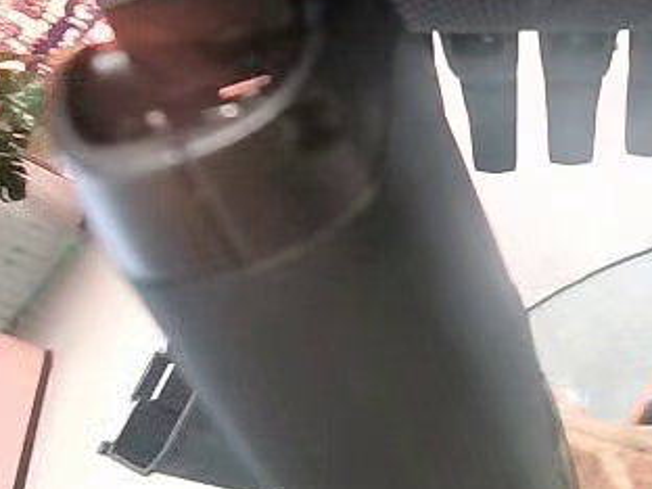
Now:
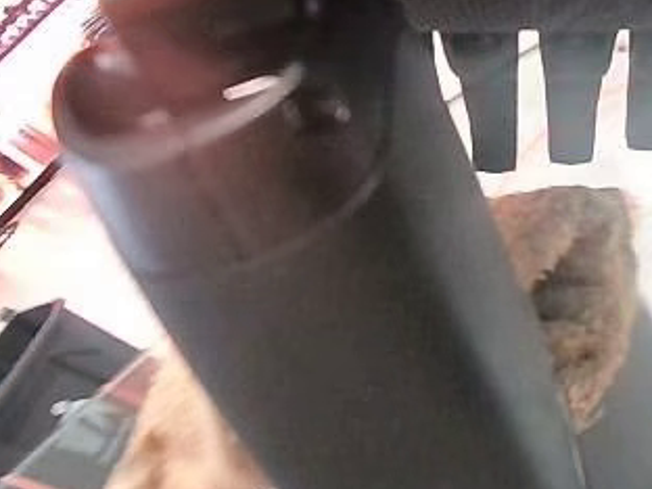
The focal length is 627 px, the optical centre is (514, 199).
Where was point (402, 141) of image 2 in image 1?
on the gripper
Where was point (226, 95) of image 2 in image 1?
moved
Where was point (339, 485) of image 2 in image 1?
on the gripper
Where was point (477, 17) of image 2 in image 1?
on the gripper
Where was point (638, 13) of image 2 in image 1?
on the gripper
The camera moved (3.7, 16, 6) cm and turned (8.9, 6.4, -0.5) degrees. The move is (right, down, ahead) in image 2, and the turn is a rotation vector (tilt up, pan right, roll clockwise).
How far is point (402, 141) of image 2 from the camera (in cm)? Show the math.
In image 1: it moves with the camera, so can't triangulate
Depth by eye ~ 6.1 cm
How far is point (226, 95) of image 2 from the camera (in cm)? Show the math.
In image 1: it moved, so can't triangulate
Depth by eye ~ 5.4 cm
